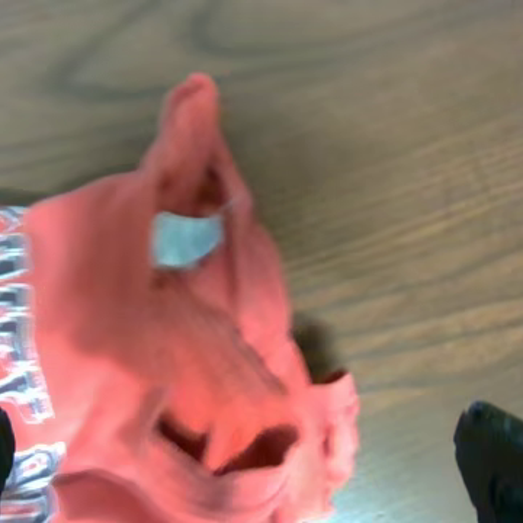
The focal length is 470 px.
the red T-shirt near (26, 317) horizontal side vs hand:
left
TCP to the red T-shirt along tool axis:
9.5cm
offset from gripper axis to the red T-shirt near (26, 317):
left 8.7cm and down 3.5cm
